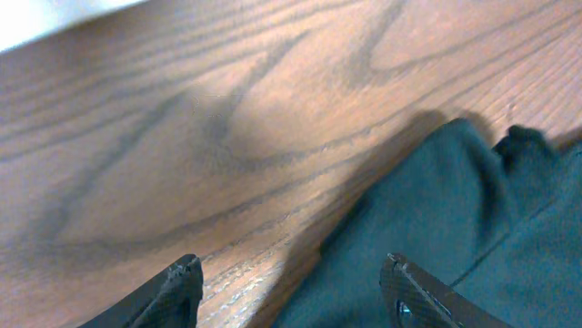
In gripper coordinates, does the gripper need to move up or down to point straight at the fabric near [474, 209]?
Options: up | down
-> down
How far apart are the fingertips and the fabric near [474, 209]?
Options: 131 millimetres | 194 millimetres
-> 131 millimetres
